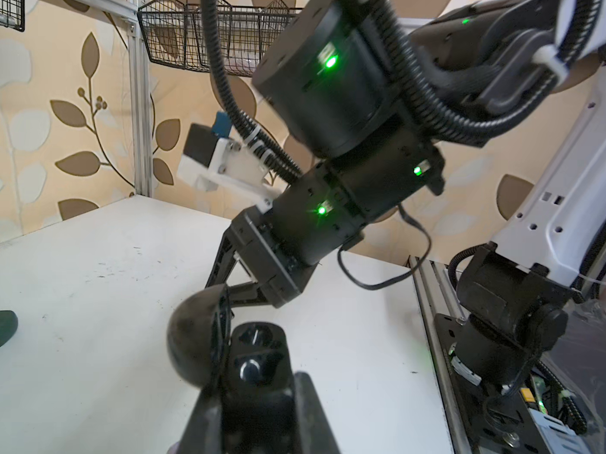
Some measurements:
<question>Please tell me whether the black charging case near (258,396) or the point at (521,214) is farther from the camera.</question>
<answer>point at (521,214)</answer>
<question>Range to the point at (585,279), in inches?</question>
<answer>24.6</answer>
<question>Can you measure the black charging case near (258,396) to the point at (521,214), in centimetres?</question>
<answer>34.8</answer>
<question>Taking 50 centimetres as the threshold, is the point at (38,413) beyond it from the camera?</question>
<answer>no</answer>
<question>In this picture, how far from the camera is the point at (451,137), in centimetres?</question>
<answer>16.6</answer>
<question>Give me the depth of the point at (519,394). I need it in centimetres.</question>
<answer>37.6</answer>
